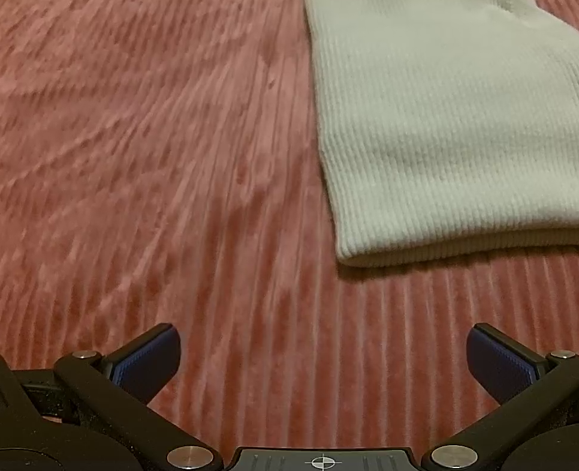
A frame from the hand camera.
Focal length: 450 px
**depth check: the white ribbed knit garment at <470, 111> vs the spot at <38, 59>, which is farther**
spot at <38, 59>

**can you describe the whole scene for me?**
a pale ribbed knit item, maybe a garment, lies on a reddish-pink striped fabric that fills most of the view. two dark gripper fingers reach in from the bottom corners, and neither is touching the knit item.

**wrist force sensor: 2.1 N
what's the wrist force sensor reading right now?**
the wrist force sensor reads 2.1 N.

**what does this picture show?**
it shows a robot gripper over a ribbed, reddish fabric surface with a light-coloured knit item lying on it.

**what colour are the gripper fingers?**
mostly black

